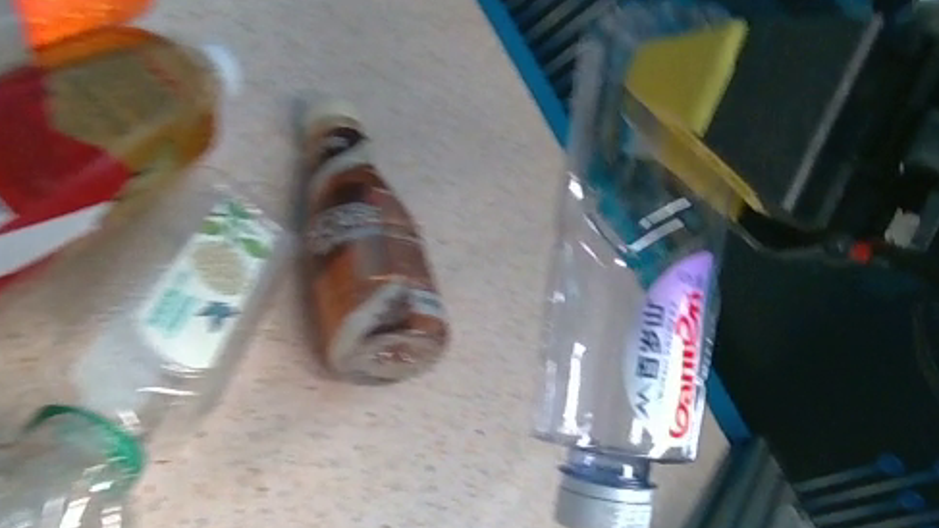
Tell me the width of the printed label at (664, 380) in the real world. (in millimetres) Just about 25 millimetres.
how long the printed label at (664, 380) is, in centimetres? I make the printed label at (664, 380) about 6.0 centimetres.
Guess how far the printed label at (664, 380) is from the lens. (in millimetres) I'd say 242 millimetres.
